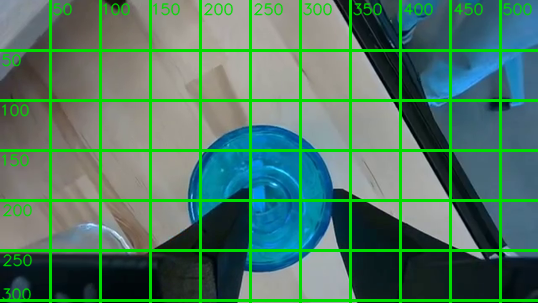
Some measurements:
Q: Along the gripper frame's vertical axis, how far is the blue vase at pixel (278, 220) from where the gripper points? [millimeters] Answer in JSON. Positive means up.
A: {"up_mm": -17}
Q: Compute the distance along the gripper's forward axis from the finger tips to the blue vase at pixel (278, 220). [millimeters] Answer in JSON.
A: {"value_mm": 12}
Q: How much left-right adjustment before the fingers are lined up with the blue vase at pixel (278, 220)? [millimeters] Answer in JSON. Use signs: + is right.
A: {"right_mm": -6}
